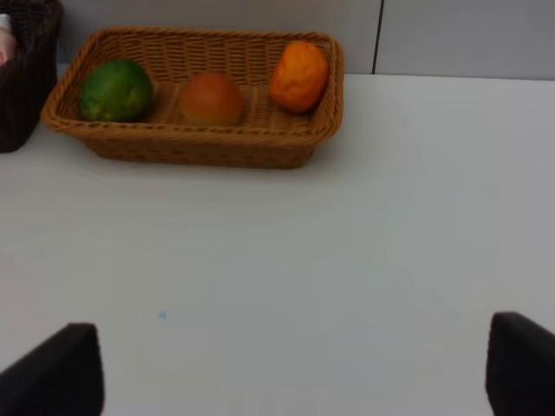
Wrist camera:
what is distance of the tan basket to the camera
In this image, the depth of the tan basket is roughly 20.7 inches.
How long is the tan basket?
The estimate for the length of the tan basket is 11.8 inches.
